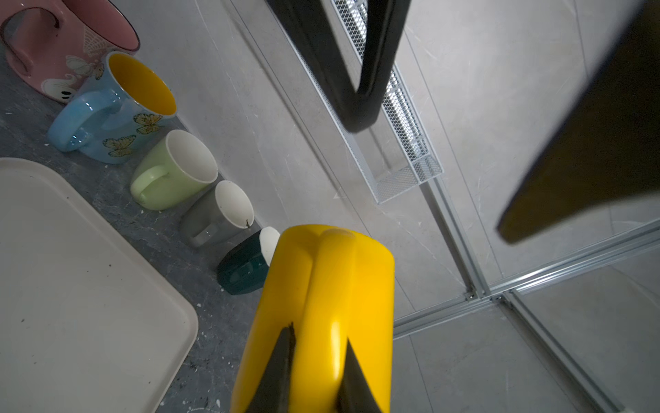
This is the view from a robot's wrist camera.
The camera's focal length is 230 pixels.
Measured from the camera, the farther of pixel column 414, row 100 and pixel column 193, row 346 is pixel column 414, row 100.
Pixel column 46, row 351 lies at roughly 202 mm from the camera.
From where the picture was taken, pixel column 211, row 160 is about 369 mm away.
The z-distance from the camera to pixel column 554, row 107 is 474 mm.
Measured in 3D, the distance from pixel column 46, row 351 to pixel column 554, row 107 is 833 mm.
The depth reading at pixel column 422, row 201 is 580 mm.
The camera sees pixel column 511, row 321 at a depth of 590 mm.
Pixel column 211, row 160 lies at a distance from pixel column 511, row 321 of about 783 mm.
